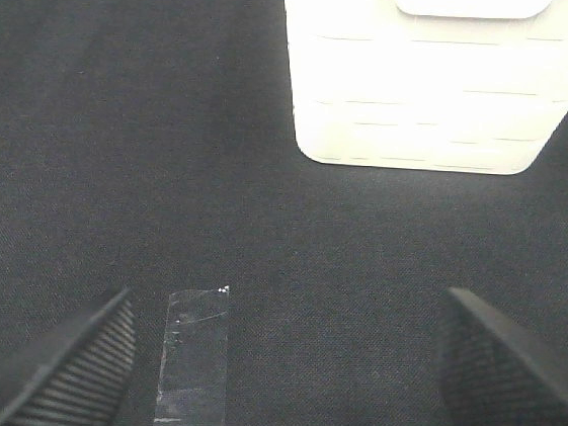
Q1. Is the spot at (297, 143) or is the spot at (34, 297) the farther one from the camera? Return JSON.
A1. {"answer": "spot at (297, 143)"}

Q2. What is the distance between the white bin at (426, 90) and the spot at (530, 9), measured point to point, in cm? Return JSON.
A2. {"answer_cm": 8.4}

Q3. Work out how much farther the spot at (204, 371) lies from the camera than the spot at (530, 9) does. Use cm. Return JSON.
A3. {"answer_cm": 5.5}

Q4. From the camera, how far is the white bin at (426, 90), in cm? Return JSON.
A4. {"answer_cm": 35.2}

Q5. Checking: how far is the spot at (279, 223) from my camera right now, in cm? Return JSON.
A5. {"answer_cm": 40.2}

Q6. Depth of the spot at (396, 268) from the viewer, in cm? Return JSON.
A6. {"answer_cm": 38.1}

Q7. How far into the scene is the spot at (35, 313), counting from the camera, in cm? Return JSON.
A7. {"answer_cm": 35.8}

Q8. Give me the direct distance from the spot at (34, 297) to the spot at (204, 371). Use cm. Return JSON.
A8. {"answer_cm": 13.4}

